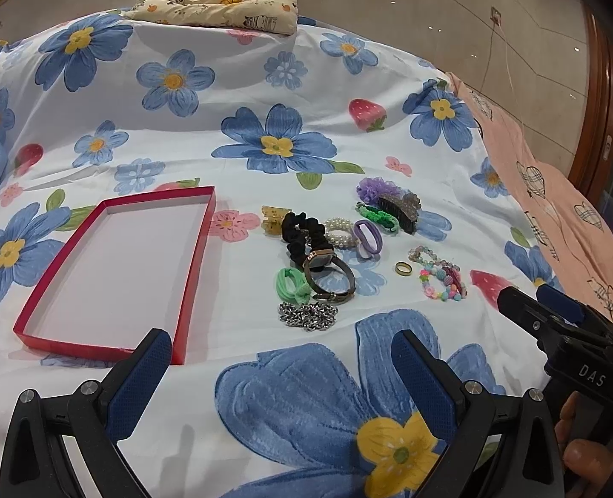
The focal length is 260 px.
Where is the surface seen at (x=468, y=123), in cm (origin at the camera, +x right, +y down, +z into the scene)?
(50.2, -38.0, 62.1)

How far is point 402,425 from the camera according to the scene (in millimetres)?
158

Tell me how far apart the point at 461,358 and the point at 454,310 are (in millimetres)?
66

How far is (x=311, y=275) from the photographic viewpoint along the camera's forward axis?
276mm

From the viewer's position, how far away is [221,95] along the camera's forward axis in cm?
51.9

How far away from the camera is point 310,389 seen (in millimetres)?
170

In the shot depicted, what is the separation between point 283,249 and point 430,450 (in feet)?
0.890

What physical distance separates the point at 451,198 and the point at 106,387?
28.50 inches

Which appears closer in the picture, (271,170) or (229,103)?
(271,170)

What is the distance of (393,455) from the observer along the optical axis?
0.137 metres

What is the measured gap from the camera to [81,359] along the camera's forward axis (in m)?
0.156

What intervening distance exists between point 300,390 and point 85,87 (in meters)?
0.710

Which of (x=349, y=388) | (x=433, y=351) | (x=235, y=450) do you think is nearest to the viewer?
(x=235, y=450)

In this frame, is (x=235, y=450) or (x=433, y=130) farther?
(x=433, y=130)

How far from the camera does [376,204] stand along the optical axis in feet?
1.507

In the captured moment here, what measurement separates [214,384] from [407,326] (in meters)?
0.173

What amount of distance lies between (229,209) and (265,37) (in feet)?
1.550

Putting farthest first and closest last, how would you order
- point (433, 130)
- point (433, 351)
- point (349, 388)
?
point (433, 130) → point (433, 351) → point (349, 388)

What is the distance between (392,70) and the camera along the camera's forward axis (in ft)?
2.070

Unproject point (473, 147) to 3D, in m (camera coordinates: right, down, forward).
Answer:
(0.494, -0.296, 0.616)

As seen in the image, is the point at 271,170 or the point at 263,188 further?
the point at 271,170

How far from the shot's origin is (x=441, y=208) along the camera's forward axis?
50.0cm

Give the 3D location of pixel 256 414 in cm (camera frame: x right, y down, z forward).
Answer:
(-3.2, 11.2, 15.0)
